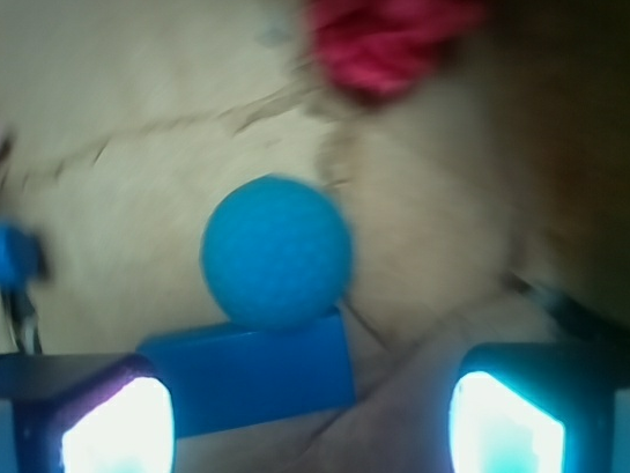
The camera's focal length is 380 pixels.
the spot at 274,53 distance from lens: 13.3 centimeters.
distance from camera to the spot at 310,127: 13.4 centimeters.
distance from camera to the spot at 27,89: 11.8 centimeters.
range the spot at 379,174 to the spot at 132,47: 9.5 centimeters.
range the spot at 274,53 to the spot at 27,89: 8.4 centimeters.
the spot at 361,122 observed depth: 13.5 centimeters.
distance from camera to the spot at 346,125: 13.5 centimeters.
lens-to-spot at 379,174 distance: 13.5 centimeters.
